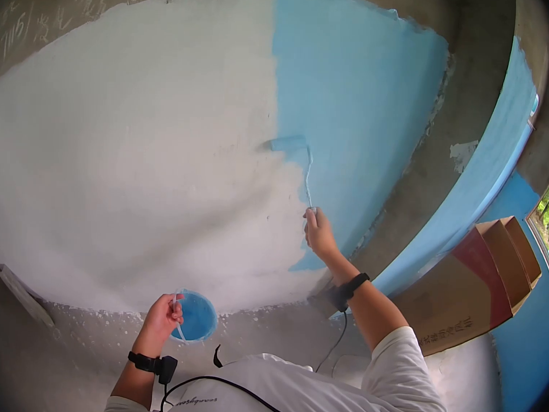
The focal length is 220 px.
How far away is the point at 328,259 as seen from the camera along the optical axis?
48.3 centimetres

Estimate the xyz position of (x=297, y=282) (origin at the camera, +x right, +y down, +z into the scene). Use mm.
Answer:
(140, 461, 1282)

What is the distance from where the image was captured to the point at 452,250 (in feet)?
3.597

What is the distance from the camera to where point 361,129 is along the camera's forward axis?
23.18 inches

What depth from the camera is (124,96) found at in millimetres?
358

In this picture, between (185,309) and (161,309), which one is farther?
(185,309)

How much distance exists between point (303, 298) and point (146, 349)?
4.506 feet

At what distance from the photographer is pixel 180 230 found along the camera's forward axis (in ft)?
2.345

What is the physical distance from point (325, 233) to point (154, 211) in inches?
19.41

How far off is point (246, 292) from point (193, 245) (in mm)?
588

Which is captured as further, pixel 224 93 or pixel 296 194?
pixel 296 194

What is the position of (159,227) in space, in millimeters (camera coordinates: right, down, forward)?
(-379, 74, 668)

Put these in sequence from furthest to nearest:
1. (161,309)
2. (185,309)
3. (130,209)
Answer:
1. (185,309)
2. (130,209)
3. (161,309)

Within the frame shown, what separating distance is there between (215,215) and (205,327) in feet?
1.248

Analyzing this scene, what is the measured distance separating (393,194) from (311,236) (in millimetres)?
517

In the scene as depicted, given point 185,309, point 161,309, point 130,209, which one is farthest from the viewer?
point 185,309

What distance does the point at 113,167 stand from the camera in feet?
1.467

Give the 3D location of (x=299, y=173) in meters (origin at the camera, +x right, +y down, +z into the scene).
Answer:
(0.073, -0.093, 0.642)

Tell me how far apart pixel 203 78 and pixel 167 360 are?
1.977 ft

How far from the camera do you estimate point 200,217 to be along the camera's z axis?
2.267ft

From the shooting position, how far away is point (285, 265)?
3.486 feet

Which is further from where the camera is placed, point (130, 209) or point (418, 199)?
point (418, 199)

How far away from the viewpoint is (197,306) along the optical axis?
24.89 inches
